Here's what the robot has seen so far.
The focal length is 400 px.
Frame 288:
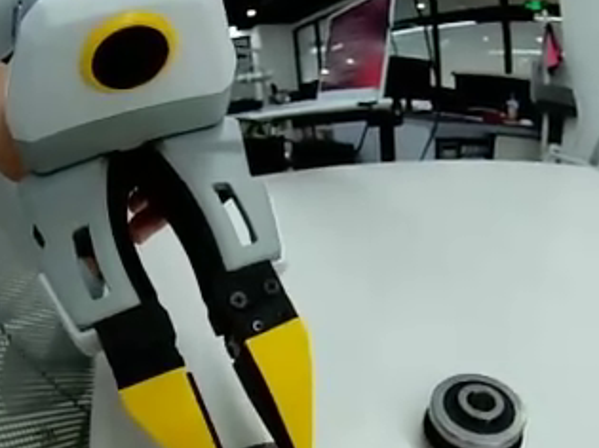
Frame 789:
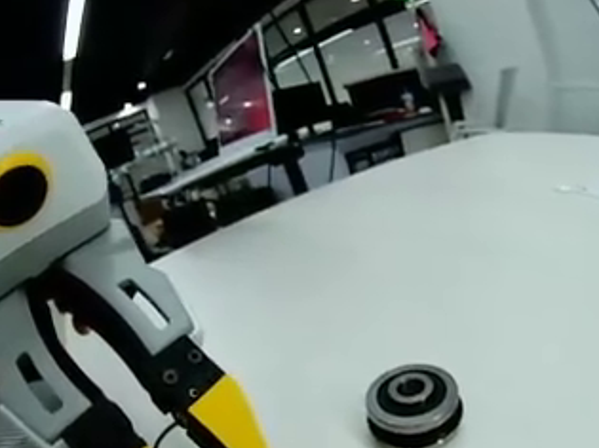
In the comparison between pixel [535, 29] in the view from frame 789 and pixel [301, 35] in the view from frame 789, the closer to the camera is pixel [535, 29] in the view from frame 789.
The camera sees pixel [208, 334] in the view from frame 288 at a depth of 224 mm.
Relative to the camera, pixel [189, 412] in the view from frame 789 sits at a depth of 120 mm.
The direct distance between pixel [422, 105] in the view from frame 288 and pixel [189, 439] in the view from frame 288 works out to 2903 mm.
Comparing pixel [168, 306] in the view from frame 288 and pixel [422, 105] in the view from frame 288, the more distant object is pixel [422, 105] in the view from frame 288.
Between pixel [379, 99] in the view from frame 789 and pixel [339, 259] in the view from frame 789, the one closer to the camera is pixel [339, 259] in the view from frame 789.
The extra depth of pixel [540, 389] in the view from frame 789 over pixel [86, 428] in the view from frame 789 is 51 mm.
